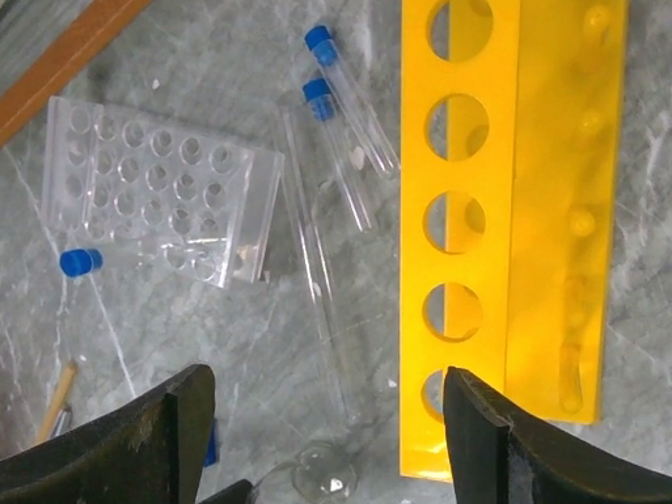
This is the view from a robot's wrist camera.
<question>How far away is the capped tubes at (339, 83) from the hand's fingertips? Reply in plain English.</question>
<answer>The capped tubes at (339, 83) lies roughly 0.197 metres from the fingertips.</answer>
